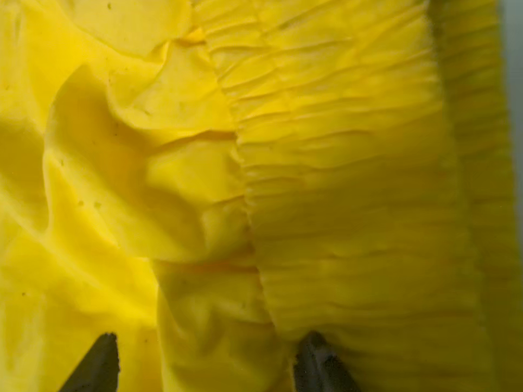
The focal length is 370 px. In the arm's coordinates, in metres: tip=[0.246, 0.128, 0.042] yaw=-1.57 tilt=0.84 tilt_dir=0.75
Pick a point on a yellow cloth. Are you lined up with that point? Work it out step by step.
Yellow cloth: at (185, 143)
Where the gripper would land if lowered vertically: (236, 334)
Gap right in the picture: about -0.018 m
Gap up in the picture: about 0.053 m
Picture right, in the arm's axes = (cos(yaw), sin(yaw)) = (cos(-1.57), sin(-1.57)) = (0.001, -1.000)
Picture up, in the arm's axes = (-sin(yaw), cos(yaw)) = (1.000, 0.001)
Move = gap right * picture right + gap up * picture up = -0.018 * (0.001, -1.000) + 0.053 * (1.000, 0.001) = (0.053, 0.018) m
Target = tip + move = (0.246, 0.128) + (0.053, 0.018) = (0.299, 0.146) m
Distance to move = sqrt(0.053^2 + 0.018^2) = 0.056 m
Lined up (within 0.02 m)? 0.056 >= 0.02, so no
